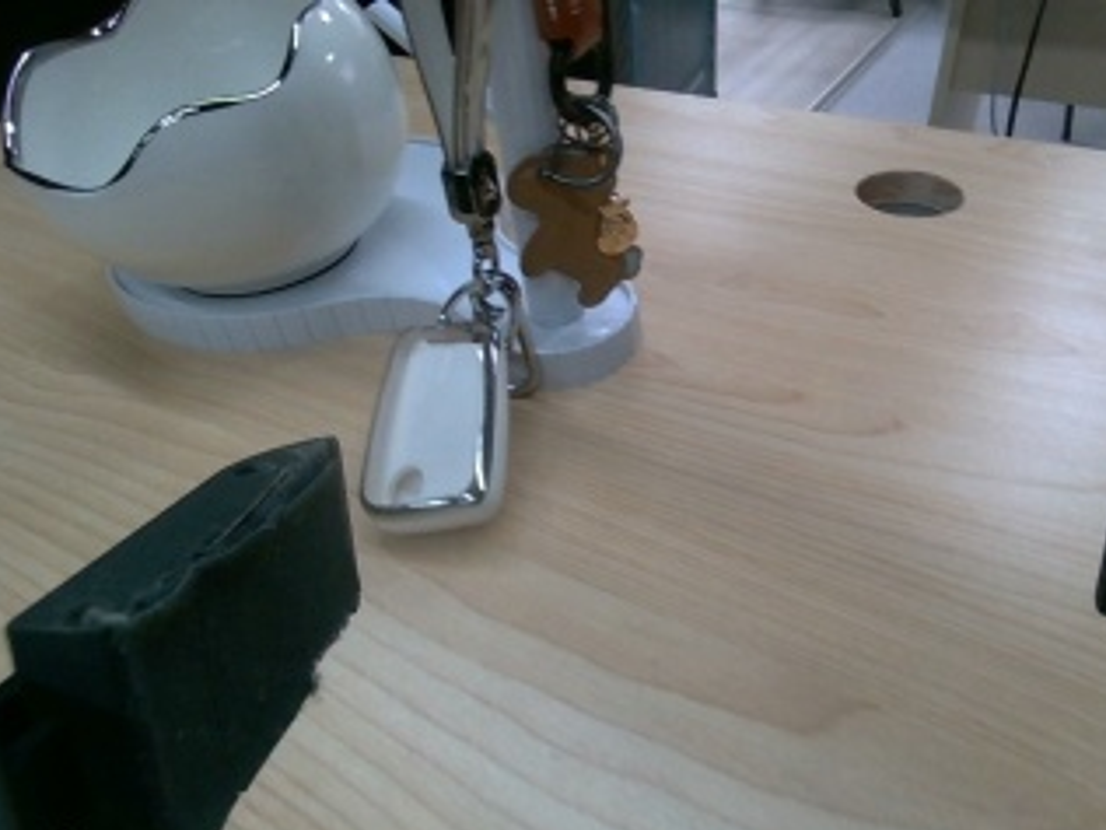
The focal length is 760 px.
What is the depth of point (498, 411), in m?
0.215
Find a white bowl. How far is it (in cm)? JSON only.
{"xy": [204, 127], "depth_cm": 22.5}
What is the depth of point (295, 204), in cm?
25.2
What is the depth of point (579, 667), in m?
0.180
